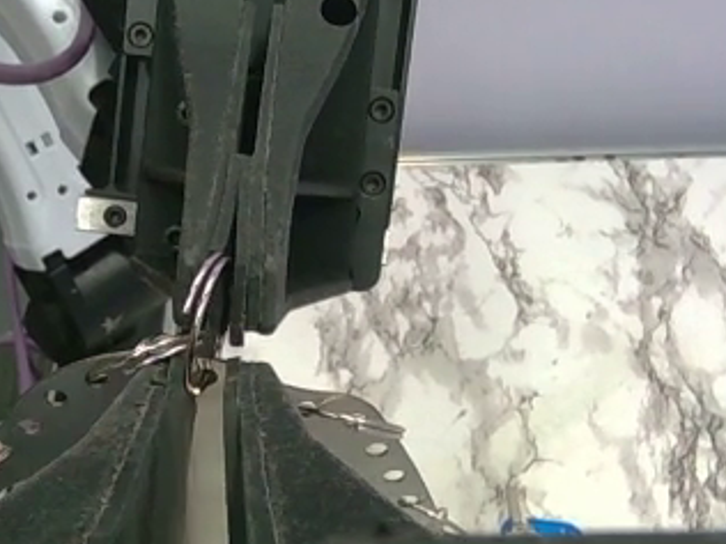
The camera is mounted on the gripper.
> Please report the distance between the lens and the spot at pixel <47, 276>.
19.7 inches
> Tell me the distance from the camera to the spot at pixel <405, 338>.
26.5 inches
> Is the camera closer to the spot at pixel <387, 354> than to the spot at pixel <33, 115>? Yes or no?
no
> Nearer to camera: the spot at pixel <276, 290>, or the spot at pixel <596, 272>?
the spot at pixel <276, 290>
